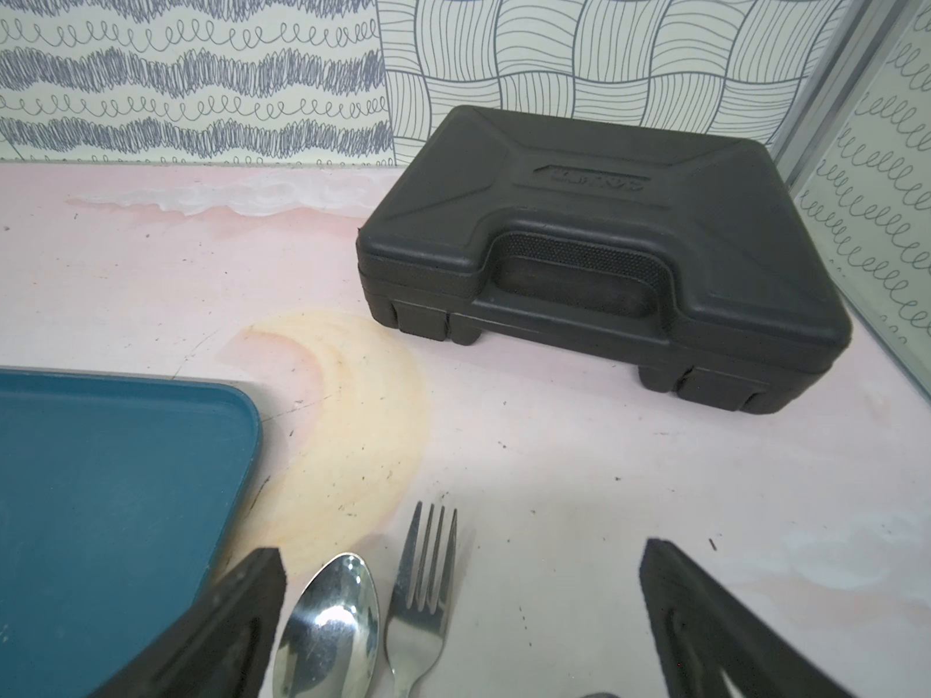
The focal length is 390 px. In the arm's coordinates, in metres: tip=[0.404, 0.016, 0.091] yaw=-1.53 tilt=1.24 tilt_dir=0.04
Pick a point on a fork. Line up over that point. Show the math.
Fork: pixel (423, 580)
Going straight down, the gripper lands at: (458, 632)
Error right in the image ≈ -0.014 m
Error up in the image ≈ 0.016 m
Image right, in the arm's axes = (cos(yaw), sin(yaw)) = (cos(-1.53), sin(-1.53)) = (0.041, -0.999)
Image up, in the arm's axes = (-sin(yaw), cos(yaw)) = (0.999, 0.041)
Move = error right * image right + error up * image up = -0.014 * (0.041, -0.999) + 0.016 * (0.999, 0.041) = (0.015, 0.015) m
Goal = tip + move = (0.404, 0.016) + (0.015, 0.015) = (0.419, 0.031) m
Distance to move = sqrt(0.015^2 + 0.015^2) = 0.021 m
Already lined up (within 0.02 m)? 0.021 >= 0.02, so no
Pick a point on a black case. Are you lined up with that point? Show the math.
Black case: pixel (601, 242)
Going straight down, the gripper lands at: (458, 632)
Error right in the image ≈ 0.074 m
Error up in the image ≈ 0.152 m
Image right, in the arm's axes = (cos(yaw), sin(yaw)) = (cos(-1.53), sin(-1.53)) = (0.041, -0.999)
Image up, in the arm's axes = (-sin(yaw), cos(yaw)) = (0.999, 0.041)
Move = error right * image right + error up * image up = 0.074 * (0.041, -0.999) + 0.152 * (0.999, 0.041) = (0.155, -0.068) m
Goal = tip + move = (0.404, 0.016) + (0.155, -0.068) = (0.559, -0.052) m
Distance to move = sqrt(0.155^2 + (-0.068)^2) = 0.169 m
Lined up (within 0.02 m)? 0.169 >= 0.02, so no
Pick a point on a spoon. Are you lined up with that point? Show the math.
Spoon: pixel (327, 622)
Going straight down, the gripper lands at: (458, 632)
Error right in the image ≈ -0.045 m
Error up in the image ≈ 0.000 m
Image right, in the arm's axes = (cos(yaw), sin(yaw)) = (cos(-1.53), sin(-1.53)) = (0.041, -0.999)
Image up, in the arm's axes = (-sin(yaw), cos(yaw)) = (0.999, 0.041)
Move = error right * image right + error up * image up = -0.045 * (0.041, -0.999) + 0.000 * (0.999, 0.041) = (-0.002, 0.045) m
Goal = tip + move = (0.404, 0.016) + (-0.002, 0.045) = (0.402, 0.061) m
Distance to move = sqrt((-0.002)^2 + 0.045^2) = 0.045 m
Lined up (within 0.02 m)? 0.045 >= 0.02, so no
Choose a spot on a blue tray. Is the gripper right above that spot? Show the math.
Blue tray: pixel (85, 484)
Going straight down, the gripper lands at: (458, 632)
Error right in the image ≈ -0.174 m
Error up in the image ≈ 0.051 m
Image right, in the arm's axes = (cos(yaw), sin(yaw)) = (cos(-1.53), sin(-1.53)) = (0.041, -0.999)
Image up, in the arm's axes = (-sin(yaw), cos(yaw)) = (0.999, 0.041)
Move = error right * image right + error up * image up = -0.174 * (0.041, -0.999) + 0.051 * (0.999, 0.041) = (0.044, 0.176) m
Goal = tip + move = (0.404, 0.016) + (0.044, 0.176) = (0.448, 0.192) m
Distance to move = sqrt(0.044^2 + 0.176^2) = 0.181 m
Lined up (within 0.02 m)? 0.181 >= 0.02, so no
